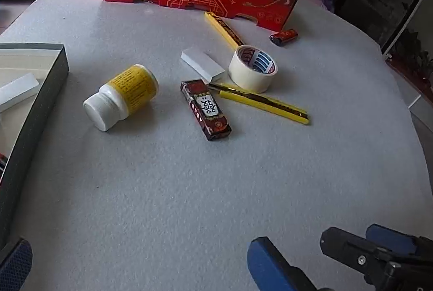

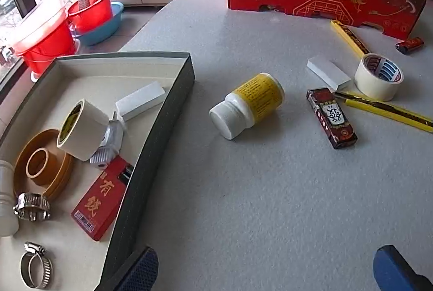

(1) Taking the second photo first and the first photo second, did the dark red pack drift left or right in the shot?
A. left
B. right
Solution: A.
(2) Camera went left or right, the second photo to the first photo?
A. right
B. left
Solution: A.
